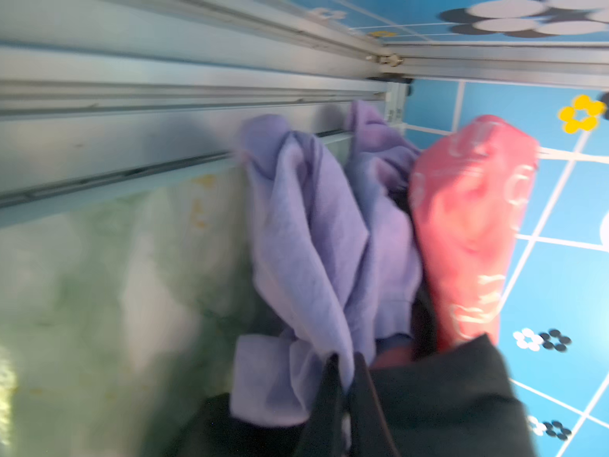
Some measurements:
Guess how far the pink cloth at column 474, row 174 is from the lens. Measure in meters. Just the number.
0.161
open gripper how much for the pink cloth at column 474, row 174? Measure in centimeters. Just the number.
6.5
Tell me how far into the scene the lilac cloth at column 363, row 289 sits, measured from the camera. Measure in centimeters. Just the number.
13.4
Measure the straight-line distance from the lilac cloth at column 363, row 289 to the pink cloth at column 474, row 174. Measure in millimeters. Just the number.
96
